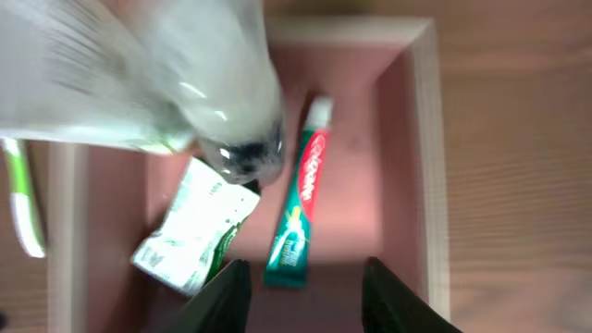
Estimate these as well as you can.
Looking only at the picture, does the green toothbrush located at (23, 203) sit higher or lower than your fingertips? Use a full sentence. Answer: In the picture, the green toothbrush located at (23, 203) appears higher than the fingertips.
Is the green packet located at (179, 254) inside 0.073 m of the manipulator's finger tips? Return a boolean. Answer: false
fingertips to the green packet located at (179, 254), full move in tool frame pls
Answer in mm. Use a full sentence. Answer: It's 80 mm left, 71 mm down and 85 mm forward in the gripper's frame.
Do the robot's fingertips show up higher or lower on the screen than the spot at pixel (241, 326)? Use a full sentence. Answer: The robot's fingertips are higher in the 2D image.
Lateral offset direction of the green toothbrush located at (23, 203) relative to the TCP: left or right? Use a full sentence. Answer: With respect to the fingers, the green toothbrush located at (23, 203) is located on the left.
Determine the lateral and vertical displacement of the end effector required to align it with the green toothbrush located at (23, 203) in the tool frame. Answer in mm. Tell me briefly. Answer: The gripper should go 210 mm left and 53 mm down.
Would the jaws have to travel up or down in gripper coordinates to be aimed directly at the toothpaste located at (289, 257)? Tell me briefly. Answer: Move the gripper down.
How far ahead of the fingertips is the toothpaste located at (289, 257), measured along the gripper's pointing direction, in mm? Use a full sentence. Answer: In the pointing direction, the distance still to close between the jaws and the toothpaste located at (289, 257) is 104 mm.
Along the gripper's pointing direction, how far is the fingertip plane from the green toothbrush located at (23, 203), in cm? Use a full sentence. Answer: In the pointing direction, the distance still to close between the jaws and the green toothbrush located at (23, 203) is 12.1 cm.
